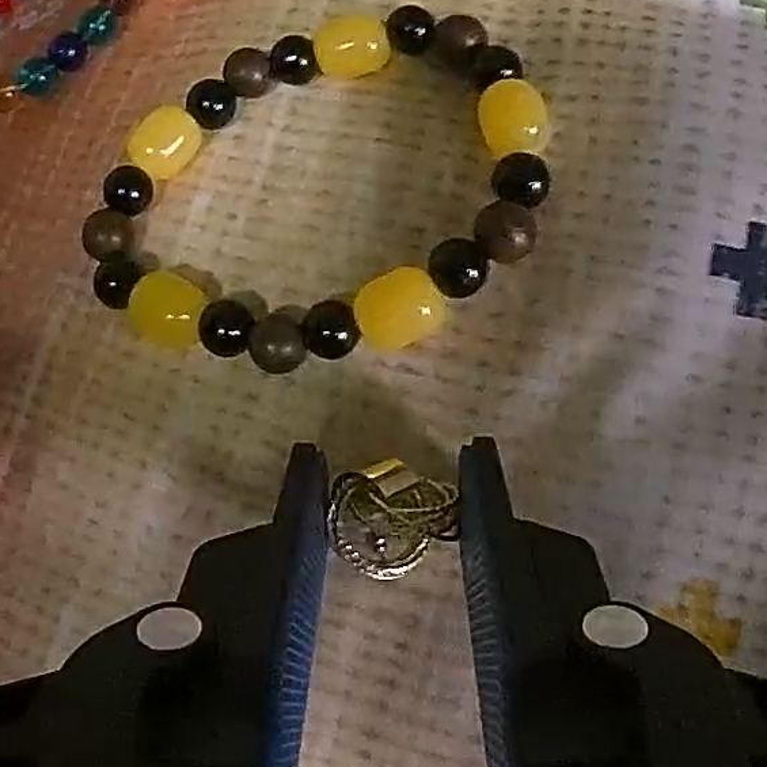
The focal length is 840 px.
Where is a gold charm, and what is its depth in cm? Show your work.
Location: (387, 523)
Edges: (392, 459), (392, 580)
Apparent span = 580 − 459 = 121 px
Real span ≈ 1.9 cm
Depth = focal length × real span ÷ apparent span = 840 × 1.9 ÷ 121 = 13.2 cm
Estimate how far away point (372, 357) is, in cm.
13.5
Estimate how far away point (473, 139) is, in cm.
14.7
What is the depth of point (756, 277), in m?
0.12
